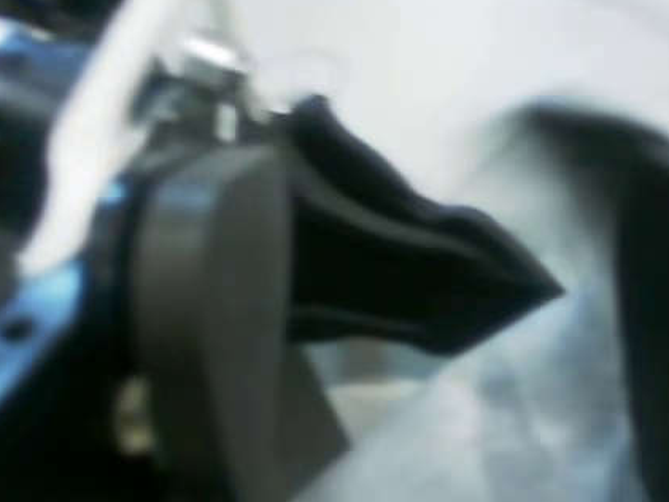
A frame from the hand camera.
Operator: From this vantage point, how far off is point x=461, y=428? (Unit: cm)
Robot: about 24 centimetres
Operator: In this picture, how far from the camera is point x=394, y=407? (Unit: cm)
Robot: about 26 centimetres
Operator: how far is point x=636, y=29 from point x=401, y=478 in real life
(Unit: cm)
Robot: about 16 centimetres
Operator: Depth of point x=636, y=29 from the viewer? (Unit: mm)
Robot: about 265 millimetres
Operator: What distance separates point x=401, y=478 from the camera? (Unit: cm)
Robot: about 25 centimetres
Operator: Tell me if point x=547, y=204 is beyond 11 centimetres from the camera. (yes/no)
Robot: yes
